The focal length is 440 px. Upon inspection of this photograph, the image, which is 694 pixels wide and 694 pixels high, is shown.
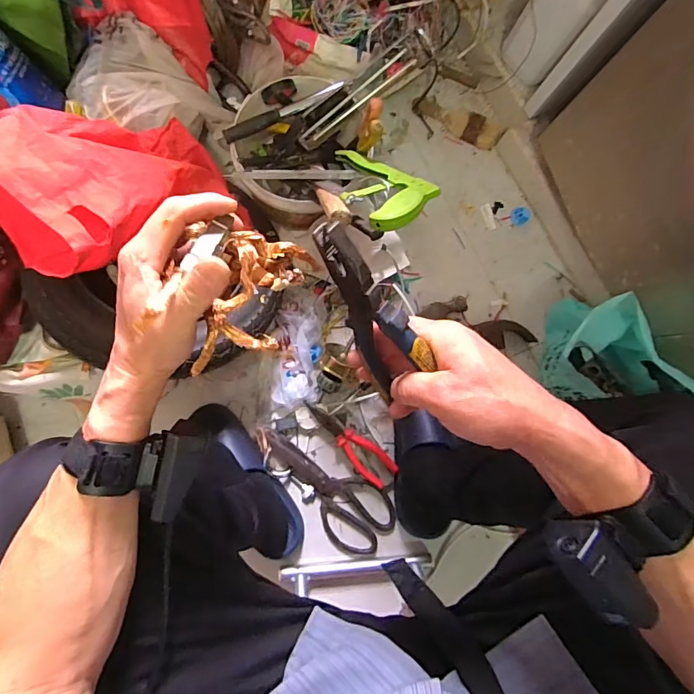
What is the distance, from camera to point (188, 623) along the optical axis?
385mm

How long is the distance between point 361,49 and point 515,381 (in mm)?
659

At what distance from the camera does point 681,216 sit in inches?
22.26

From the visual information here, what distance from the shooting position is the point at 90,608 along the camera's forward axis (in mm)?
297

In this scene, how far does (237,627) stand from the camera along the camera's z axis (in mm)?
411

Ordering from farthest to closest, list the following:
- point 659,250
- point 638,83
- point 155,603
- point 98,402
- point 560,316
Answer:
point 560,316
point 659,250
point 638,83
point 155,603
point 98,402

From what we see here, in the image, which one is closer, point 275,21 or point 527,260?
point 275,21

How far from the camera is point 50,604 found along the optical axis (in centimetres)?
28.5

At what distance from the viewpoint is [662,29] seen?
50.1 cm

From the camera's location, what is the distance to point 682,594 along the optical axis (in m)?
0.32

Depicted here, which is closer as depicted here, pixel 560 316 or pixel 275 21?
pixel 275 21

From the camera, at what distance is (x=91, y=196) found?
48.2 cm

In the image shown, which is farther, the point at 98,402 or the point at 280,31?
the point at 280,31

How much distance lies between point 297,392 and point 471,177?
1.764ft

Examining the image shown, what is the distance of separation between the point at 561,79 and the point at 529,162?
14.2 cm

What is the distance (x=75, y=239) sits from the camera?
448mm

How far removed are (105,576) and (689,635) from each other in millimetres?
377

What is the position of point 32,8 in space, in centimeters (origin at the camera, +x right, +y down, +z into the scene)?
(-47.7, -51.3, 55.9)

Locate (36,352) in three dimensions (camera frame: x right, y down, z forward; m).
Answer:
(-0.464, 0.005, 0.611)

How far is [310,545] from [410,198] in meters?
0.58

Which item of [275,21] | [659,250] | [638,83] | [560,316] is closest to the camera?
[638,83]

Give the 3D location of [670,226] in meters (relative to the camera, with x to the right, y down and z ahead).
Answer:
(0.402, -0.158, 0.584)

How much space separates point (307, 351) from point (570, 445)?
0.52 m
